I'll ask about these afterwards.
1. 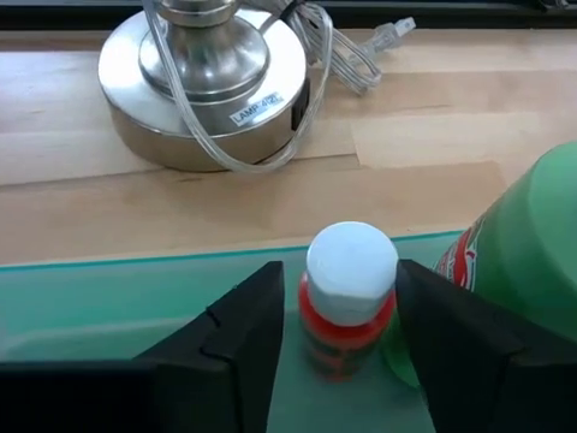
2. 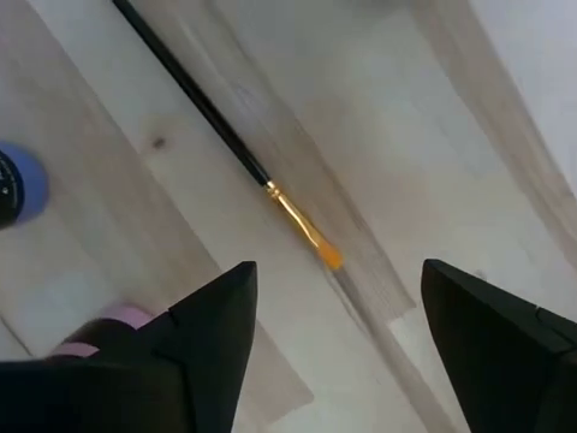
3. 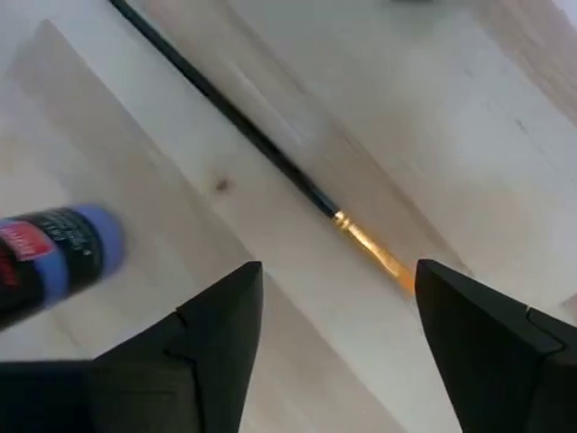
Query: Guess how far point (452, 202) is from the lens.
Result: 13.3 cm
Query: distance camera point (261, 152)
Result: 14.4 cm
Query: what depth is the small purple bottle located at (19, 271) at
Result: 11.7 cm
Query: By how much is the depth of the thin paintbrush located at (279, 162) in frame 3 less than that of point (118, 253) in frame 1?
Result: 7.5 cm
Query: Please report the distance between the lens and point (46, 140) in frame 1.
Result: 25.0 cm
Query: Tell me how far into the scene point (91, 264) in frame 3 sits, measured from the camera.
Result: 14.5 cm
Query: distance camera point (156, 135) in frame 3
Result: 15.3 cm
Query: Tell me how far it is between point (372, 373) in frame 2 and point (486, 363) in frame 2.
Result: 10.0 cm
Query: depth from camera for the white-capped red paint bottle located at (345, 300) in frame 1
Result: 10.6 cm
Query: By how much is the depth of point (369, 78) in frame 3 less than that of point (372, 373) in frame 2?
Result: 3.3 cm
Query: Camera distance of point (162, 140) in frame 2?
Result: 15.2 cm
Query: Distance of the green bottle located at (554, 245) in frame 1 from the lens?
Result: 8.0 cm
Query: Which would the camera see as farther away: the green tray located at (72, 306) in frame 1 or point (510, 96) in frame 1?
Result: Point (510, 96) in frame 1
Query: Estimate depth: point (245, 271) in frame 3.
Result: 9.6 cm
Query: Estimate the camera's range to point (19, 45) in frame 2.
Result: 15.0 cm
